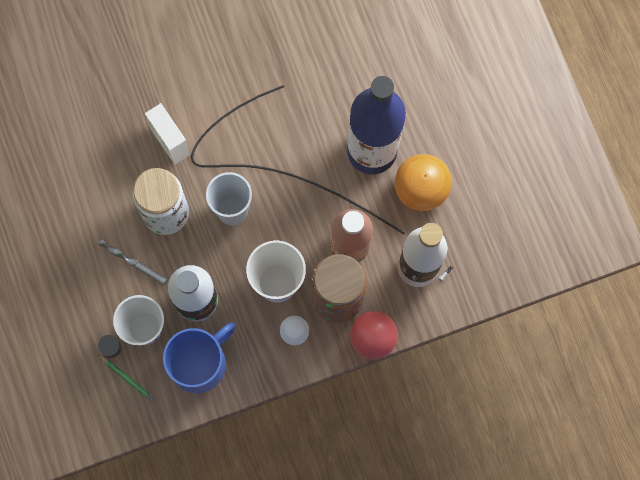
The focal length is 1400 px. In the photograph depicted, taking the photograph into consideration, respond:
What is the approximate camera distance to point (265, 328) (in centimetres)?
204.1

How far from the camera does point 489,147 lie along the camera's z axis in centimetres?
210.1

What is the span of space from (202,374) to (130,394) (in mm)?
108

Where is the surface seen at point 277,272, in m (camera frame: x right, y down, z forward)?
(-0.063, 0.048, 2.055)

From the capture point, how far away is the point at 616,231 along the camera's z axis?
2076 mm

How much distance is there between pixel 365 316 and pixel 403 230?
160 millimetres

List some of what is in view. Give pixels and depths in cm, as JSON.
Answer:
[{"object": "box", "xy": [167, 133], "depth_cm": 201.9}, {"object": "cup", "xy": [229, 197], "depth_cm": 207.8}]

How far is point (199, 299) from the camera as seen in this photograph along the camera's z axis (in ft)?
6.324

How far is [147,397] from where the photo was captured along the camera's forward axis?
6.601 ft

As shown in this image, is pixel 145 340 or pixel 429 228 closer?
pixel 429 228

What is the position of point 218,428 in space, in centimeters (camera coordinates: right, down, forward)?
(-19.7, 36.5, 270.3)

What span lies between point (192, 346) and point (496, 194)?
50.5cm

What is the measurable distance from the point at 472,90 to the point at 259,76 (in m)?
0.325

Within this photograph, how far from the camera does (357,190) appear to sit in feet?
6.844

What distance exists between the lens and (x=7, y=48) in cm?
212.8

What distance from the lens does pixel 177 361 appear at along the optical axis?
2.026 m

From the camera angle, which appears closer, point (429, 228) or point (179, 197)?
point (429, 228)

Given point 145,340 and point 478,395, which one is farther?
point 478,395
